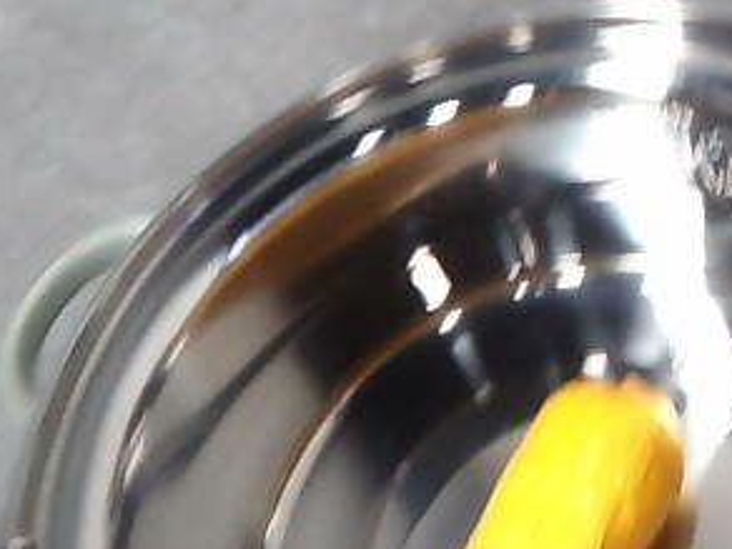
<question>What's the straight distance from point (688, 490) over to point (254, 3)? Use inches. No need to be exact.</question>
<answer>15 in.</answer>
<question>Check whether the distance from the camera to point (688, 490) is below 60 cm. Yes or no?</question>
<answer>Yes.</answer>
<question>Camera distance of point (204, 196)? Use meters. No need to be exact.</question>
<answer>0.31 m.</answer>
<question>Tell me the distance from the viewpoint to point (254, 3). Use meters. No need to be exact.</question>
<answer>0.59 m.</answer>
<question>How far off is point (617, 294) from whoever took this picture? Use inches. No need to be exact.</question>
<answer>13 in.</answer>
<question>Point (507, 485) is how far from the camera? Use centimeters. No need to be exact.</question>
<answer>28 cm.</answer>
